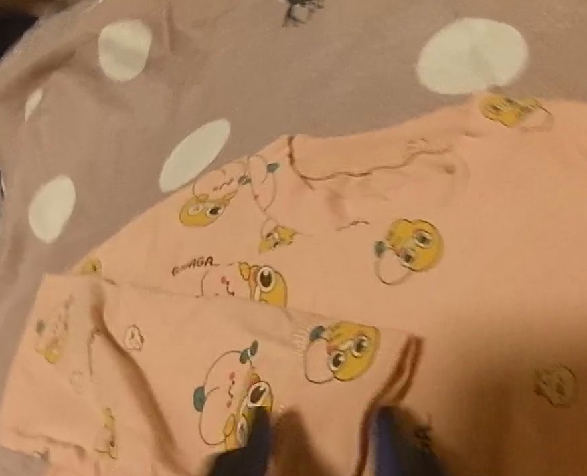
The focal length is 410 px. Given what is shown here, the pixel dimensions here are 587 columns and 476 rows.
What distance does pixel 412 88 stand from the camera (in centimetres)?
21.7

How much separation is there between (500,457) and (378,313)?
6.5 centimetres

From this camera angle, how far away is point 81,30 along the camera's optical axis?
0.377 metres

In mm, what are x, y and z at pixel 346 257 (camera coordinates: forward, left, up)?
(164, -21, -7)

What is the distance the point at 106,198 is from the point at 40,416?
0.200 metres

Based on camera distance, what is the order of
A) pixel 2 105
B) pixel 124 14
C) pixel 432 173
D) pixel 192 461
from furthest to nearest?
pixel 2 105, pixel 124 14, pixel 432 173, pixel 192 461

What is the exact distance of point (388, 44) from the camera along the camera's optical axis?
244 millimetres

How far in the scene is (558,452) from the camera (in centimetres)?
8.2

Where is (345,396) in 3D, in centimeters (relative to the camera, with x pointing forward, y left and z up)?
(12.4, -1.6, -5.0)

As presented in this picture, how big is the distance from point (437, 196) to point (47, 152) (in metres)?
0.421

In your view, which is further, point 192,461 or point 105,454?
point 105,454

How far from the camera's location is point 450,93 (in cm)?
20.0

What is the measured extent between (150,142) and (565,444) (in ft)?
1.187

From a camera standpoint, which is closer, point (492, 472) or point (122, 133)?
point (492, 472)

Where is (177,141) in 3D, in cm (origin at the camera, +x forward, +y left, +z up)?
(32.8, 9.5, 8.2)

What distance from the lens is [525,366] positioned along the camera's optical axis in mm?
102

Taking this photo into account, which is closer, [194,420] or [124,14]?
[194,420]

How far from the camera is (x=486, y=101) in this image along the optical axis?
0.169m

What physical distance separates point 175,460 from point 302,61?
26.3cm

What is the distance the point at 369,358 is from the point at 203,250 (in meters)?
0.121

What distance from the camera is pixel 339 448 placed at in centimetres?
11.4

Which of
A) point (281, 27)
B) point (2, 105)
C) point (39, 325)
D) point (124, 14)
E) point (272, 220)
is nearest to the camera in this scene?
point (272, 220)

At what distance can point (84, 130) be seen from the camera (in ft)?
1.276
